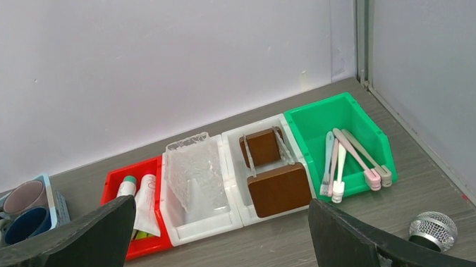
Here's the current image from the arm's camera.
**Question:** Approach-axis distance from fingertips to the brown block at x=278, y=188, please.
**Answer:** 6.2 inches.

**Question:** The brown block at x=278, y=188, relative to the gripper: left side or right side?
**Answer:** Right.

